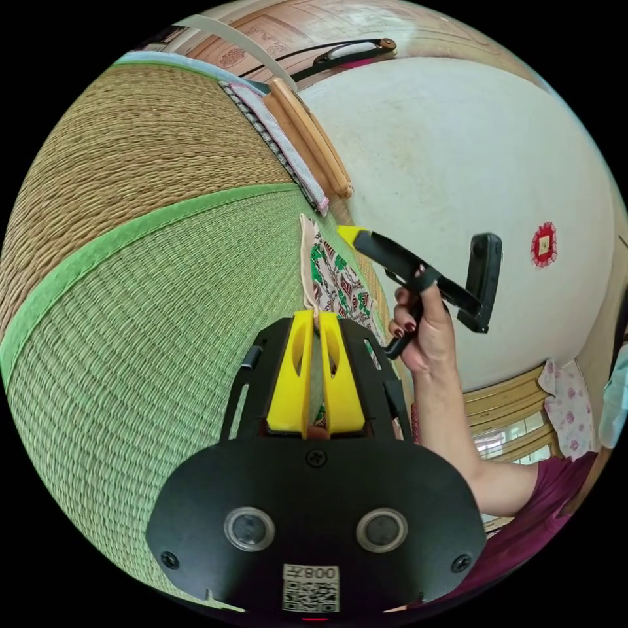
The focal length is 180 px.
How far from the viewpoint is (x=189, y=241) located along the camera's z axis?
106 mm

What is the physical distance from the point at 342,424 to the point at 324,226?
1.339 ft

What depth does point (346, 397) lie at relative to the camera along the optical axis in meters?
0.07

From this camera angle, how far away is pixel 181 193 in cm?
10.3

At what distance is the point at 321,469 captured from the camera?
44 millimetres

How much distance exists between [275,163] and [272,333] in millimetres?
330

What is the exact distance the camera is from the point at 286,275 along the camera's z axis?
0.663ft

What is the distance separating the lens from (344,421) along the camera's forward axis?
2.47 inches

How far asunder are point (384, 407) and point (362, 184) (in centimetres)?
83.7

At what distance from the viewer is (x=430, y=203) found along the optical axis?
1.948ft

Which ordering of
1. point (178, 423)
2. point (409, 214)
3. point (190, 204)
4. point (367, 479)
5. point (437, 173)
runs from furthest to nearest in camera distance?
point (409, 214) > point (437, 173) > point (190, 204) > point (178, 423) > point (367, 479)

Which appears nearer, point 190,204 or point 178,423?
point 178,423

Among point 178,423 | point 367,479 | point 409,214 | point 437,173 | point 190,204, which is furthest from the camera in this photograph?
point 409,214

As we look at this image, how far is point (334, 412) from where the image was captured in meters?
0.07

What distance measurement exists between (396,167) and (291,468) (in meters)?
0.87

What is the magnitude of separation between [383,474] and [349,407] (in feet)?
0.10

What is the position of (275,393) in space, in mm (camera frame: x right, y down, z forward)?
(-17, 30, 72)

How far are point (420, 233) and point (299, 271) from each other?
0.77m

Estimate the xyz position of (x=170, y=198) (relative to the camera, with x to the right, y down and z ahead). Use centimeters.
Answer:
(-11.2, -9.3, 9.5)

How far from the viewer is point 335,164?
342 mm

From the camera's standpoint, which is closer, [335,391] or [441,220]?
[335,391]

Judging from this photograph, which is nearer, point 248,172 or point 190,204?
point 190,204

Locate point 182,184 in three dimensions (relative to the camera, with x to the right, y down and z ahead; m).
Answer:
(-0.113, -0.115, 0.105)
